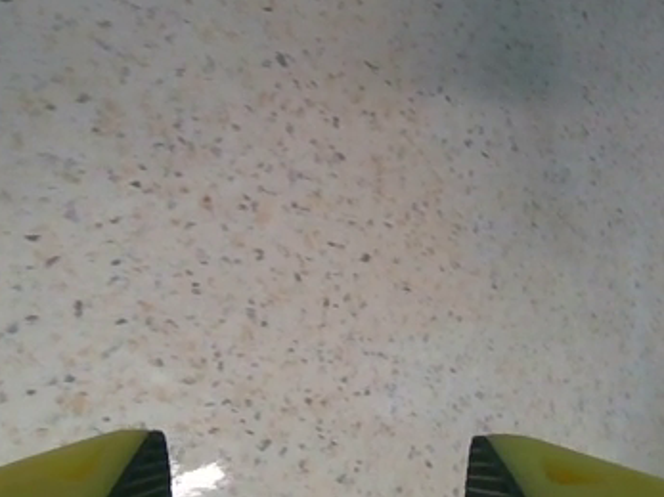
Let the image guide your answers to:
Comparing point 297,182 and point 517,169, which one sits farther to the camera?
point 517,169

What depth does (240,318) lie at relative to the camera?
225 mm

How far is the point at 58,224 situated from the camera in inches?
7.27

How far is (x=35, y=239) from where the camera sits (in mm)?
181

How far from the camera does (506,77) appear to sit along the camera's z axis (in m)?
0.310

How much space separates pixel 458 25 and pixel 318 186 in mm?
97

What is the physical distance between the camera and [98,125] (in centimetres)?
19.0

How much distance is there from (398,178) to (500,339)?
9.2 centimetres

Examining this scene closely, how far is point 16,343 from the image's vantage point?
0.591 feet

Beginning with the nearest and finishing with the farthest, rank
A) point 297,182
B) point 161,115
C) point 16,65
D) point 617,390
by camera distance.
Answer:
point 16,65 < point 161,115 < point 297,182 < point 617,390

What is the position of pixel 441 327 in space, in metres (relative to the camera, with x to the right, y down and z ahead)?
(0.042, 0.030, 0.290)

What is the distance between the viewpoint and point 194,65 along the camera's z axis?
8.20 inches

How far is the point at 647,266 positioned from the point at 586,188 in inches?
3.06

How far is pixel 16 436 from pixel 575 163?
0.270 metres

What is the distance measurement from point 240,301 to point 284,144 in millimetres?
51

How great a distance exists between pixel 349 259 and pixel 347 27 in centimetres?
7.8

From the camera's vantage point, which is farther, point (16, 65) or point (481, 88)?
point (481, 88)

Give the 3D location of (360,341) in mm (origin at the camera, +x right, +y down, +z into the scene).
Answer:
(10, 32, 261)

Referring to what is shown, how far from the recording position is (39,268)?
0.183 metres

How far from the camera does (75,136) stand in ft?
0.611

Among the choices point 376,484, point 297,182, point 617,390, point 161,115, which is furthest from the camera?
point 617,390

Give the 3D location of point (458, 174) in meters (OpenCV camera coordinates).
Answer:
(0.049, -0.029, 0.292)

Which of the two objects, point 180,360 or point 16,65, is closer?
point 16,65
